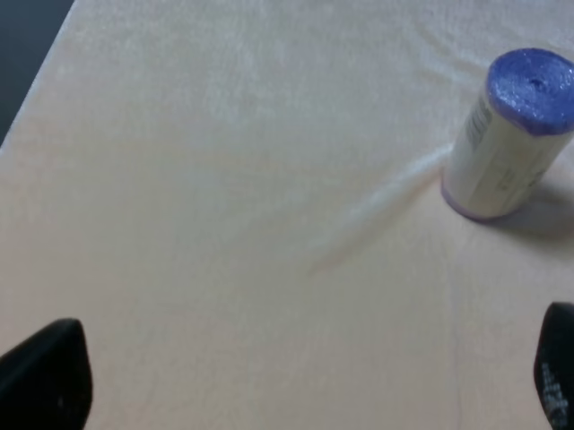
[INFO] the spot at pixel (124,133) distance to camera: 421mm
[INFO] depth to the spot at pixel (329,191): 412mm
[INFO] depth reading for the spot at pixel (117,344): 106mm
